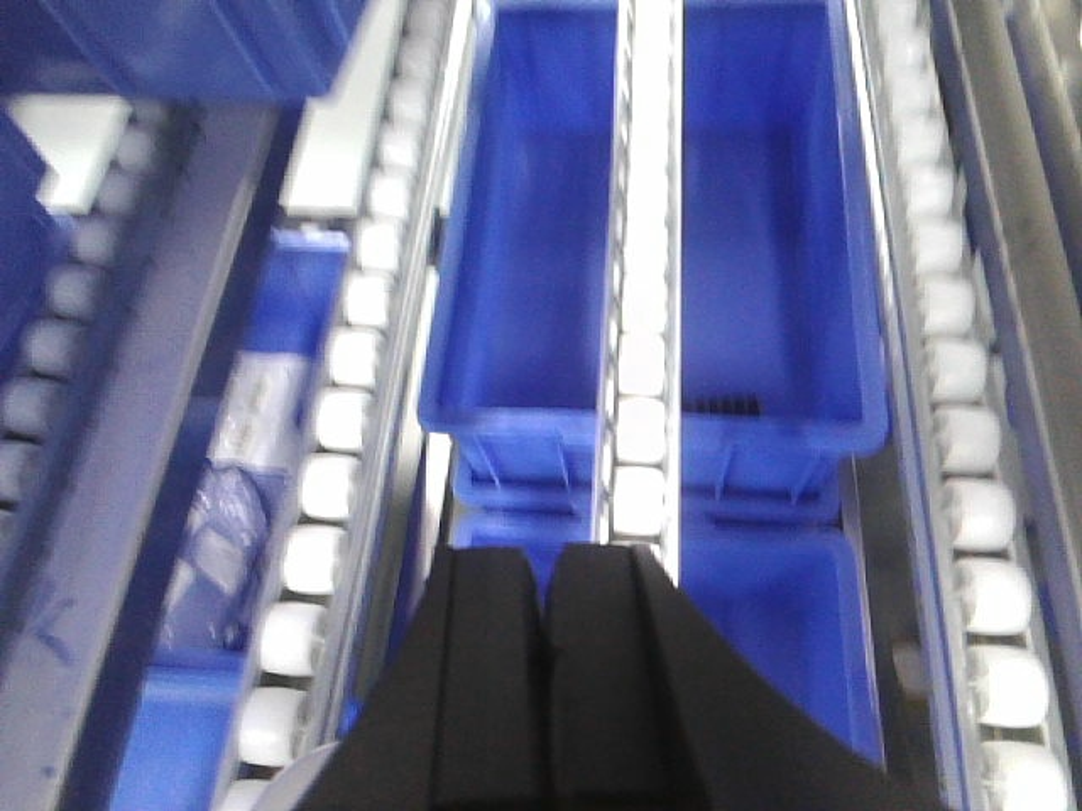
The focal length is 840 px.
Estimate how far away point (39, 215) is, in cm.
47.9
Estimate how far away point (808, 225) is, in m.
0.856
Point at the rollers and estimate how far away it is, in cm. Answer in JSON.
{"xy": [639, 423], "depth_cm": 40.9}
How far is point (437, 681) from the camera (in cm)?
8.8
